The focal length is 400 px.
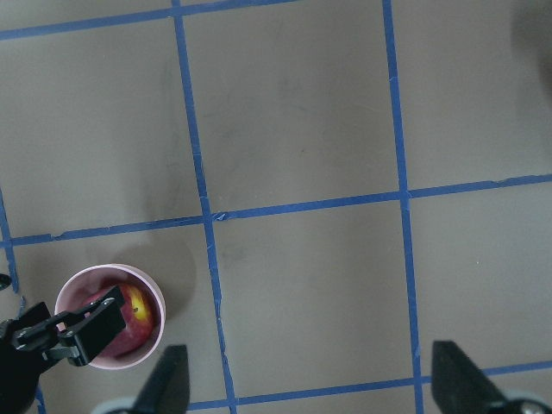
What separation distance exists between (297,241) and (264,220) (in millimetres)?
47

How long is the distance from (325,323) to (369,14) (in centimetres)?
36.5

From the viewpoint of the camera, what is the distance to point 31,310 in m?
0.39

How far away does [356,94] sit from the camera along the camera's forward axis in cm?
46.0

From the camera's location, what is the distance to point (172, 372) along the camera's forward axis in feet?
0.41

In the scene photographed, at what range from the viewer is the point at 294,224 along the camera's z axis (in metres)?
0.48

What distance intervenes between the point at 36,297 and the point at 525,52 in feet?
2.12

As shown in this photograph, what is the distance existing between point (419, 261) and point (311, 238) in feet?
0.44

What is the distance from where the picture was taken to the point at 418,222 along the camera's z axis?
47.9 cm

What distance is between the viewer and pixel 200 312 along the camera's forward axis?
0.49 metres

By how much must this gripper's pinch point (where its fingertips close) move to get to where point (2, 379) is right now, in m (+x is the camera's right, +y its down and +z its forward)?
(-0.201, 0.060, 0.113)

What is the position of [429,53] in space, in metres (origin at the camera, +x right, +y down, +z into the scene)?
(0.174, -0.176, 0.455)

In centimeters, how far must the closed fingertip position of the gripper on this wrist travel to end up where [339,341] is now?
35.9

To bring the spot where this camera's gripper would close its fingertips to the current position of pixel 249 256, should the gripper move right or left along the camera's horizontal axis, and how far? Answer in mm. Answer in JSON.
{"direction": "left", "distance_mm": 45}

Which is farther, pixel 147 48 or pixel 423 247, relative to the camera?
pixel 423 247

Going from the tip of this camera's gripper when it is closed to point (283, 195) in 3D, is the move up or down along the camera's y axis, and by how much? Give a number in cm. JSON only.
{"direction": "up", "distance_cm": 7.3}

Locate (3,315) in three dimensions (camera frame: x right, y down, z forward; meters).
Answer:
(-0.337, 0.132, 0.491)

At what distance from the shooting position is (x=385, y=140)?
18.38 inches

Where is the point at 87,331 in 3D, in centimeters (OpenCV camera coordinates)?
(-15.4, 10.0, 32.4)

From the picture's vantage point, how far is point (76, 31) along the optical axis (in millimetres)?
451

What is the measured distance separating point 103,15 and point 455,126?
421 mm

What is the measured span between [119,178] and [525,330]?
53.0cm

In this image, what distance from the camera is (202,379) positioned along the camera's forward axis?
1.651ft
